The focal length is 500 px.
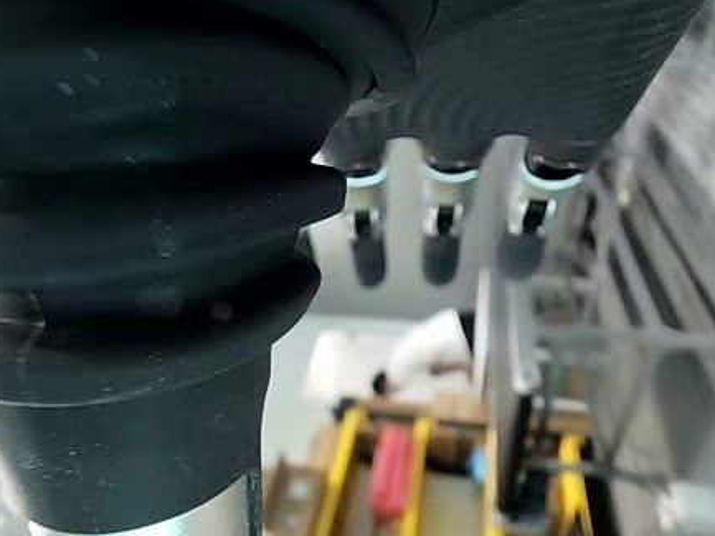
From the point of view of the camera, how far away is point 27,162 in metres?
0.049

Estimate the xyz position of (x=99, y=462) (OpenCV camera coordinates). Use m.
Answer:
(-0.032, 0.024, 0.061)

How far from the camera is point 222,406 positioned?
6.5 cm

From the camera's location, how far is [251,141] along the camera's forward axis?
0.187 ft

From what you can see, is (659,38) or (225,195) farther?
(659,38)

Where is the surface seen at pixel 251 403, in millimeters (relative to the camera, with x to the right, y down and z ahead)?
(-15, 20, 71)

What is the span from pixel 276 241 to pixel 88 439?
0.110 feet

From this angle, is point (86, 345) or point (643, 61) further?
point (643, 61)

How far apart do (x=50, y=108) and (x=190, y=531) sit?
0.185 feet

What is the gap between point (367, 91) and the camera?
7.0 centimetres

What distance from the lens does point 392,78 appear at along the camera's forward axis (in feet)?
0.224

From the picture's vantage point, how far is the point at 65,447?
0.060 meters

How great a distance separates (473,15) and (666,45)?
0.106ft

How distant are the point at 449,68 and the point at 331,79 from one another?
0.025 meters

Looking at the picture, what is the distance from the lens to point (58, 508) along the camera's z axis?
6.3 cm

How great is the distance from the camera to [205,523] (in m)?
0.070

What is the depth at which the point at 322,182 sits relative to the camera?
67mm

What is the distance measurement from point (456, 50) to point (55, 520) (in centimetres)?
8.4

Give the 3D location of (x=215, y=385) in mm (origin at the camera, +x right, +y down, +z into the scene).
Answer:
(-18, 15, 64)

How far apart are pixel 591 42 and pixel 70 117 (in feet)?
0.221

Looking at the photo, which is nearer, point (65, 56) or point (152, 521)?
point (65, 56)
